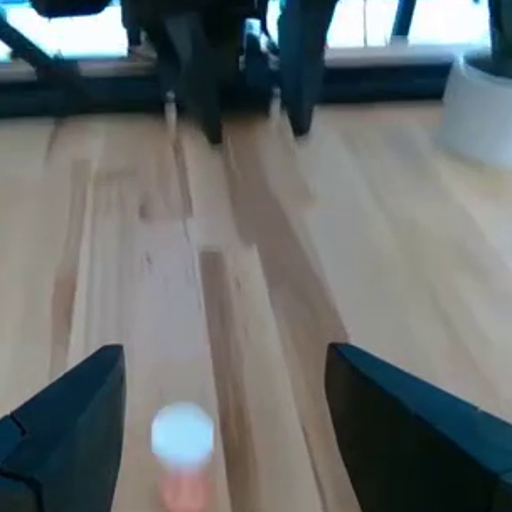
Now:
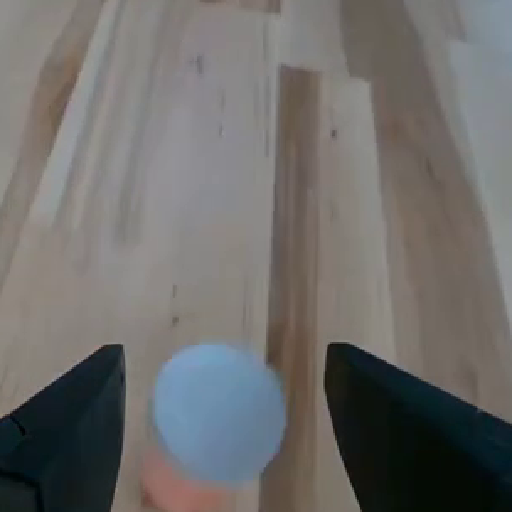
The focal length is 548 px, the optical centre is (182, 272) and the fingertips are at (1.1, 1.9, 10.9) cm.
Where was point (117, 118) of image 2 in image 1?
[105, 307]
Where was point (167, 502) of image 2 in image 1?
[172, 502]
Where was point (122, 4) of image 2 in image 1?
[93, 234]
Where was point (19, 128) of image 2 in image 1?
[47, 328]
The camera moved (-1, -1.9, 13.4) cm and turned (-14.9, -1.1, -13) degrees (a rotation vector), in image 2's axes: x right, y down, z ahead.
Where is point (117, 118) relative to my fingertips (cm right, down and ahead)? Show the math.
Same point in image 1: (105, 307)
Lens distortion: small
Corrected for the turn = (105, 307) rotated by (14.9, 1.1, 13) degrees = (125, 147)
Parallax in y = 147 - 118 = 29 px
Pixels from centre = 147 - 272 = -125 px
Depth = (focal length · move down - pixels from centre · move ahead) / parallax = (548 · (-1.9) - (-125) · 13.4) / 29 = (-1041.2 - (-1675)) / 29 = 633.8 / 29 = 21.9 cm
Right of the camera = (x - centre x) · depth / focal length = (117 - 182) · 21.9 / 548 = -2.6 cm
Down from the camera = (y - centre y) · depth / focal length = (118 - 272) · 21.9 / 548 = -6.2 cm
From the fingertips = (right, down, depth) - fingertips = (-2.6, -6.2, 21.9) - (1.1, 1.9, 10.9) = (-3.7, -8.1, 11.0) cm
If I closed now, would that point be between the fingertips? no
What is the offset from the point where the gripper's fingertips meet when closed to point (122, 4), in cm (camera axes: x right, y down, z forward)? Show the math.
Same point in image 1: (93, 234)
Lens distortion: small
Corrected for the turn = (93, 234) rotated by (14.9, 1.1, 13) degrees = (127, 67)
Parallax in y = 67 - 4 = 63 px
Pixels from centre = 67 - 272 = -205 px
Depth = (focal length · move down - pixels from centre · move ahead) / parallax = (548 · (-1.9) - (-205) · 13.4) / 63 = (-1041.2 - (-2747)) / 63 = 1705.8 / 63 = 27.1 cm
Right of the camera ≈ -3.0 cm
Down from the camera ≈ -13.4 cm
From the fingertips = (right, down, depth) - fingertips = (-3.0, -13.4, 27.1) - (1.1, 1.9, 10.9) = (-4.1, -15.3, 16.2) cm
If I closed now, would that point be between the fingertips? no
